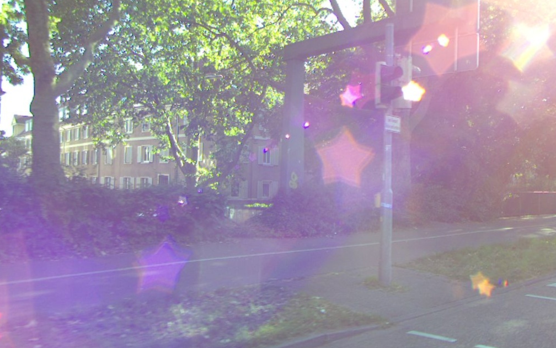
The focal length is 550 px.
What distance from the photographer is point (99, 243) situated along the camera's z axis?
9447 millimetres

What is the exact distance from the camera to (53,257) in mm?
8303

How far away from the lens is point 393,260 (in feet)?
32.0

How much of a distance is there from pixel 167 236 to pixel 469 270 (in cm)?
534

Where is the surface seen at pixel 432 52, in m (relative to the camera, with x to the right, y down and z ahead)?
(3.21, -2.48, 11.99)

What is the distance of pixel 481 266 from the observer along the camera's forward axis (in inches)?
380

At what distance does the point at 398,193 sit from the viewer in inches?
620

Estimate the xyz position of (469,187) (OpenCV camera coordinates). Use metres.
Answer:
(6.66, 0.46, 20.19)

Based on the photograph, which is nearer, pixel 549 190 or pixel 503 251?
pixel 503 251

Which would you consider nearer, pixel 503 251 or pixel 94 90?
pixel 503 251

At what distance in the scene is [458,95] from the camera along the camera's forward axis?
71.4 ft

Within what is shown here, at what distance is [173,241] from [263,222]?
3002 millimetres

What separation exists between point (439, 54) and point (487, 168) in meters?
10.3

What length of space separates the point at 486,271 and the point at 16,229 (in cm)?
773

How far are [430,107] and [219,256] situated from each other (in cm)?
1257

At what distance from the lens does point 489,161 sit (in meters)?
20.9

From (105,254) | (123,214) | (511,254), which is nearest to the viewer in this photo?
(105,254)

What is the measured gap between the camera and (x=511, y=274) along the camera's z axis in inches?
358

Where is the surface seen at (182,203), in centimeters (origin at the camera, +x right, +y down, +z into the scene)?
(-193, 56, 1083)

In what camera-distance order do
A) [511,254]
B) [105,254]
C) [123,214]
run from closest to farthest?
[105,254] → [123,214] → [511,254]

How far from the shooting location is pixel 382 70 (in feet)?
25.5

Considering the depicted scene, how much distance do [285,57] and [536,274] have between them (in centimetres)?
762

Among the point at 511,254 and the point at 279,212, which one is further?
the point at 279,212
